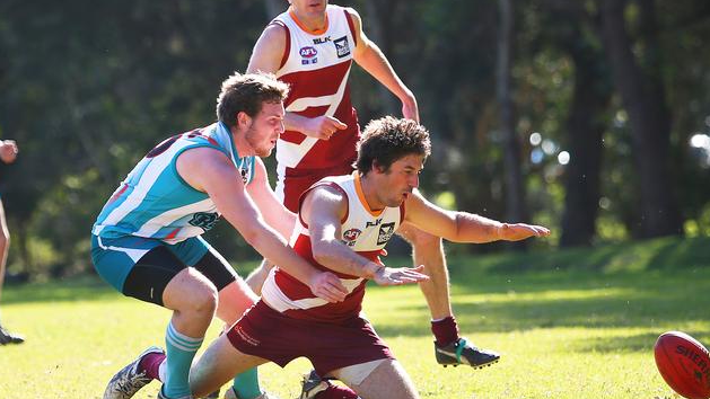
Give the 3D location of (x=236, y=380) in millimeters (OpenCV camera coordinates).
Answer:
(-633, 967, 13930)

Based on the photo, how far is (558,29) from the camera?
5612 centimetres

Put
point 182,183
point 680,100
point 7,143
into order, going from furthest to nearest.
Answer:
1. point 680,100
2. point 7,143
3. point 182,183

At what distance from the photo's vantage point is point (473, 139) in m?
64.3

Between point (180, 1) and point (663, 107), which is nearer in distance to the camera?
point (663, 107)

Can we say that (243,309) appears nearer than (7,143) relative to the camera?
Yes

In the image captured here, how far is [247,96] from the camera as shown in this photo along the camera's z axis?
12.8 m

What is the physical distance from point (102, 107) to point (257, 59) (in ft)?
176

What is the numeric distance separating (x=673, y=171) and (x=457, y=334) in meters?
41.0

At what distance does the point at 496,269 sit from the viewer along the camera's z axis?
4365cm

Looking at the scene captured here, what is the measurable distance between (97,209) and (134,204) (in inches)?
2140

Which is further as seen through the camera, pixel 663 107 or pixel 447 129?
pixel 447 129

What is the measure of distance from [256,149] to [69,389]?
3412mm

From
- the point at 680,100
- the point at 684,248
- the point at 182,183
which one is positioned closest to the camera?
the point at 182,183

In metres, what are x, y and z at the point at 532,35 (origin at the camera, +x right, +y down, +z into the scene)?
(4.00, -3.71, 58.90)

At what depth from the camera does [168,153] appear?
42.7 feet

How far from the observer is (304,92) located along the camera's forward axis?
16298 millimetres

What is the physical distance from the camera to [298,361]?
60.3 feet

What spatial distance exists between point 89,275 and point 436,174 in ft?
28.6

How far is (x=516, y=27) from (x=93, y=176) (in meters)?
19.2

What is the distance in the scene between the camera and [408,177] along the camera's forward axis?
1250 centimetres

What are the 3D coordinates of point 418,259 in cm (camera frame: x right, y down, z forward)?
(38, 36, 1555)

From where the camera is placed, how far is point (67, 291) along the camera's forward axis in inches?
1741
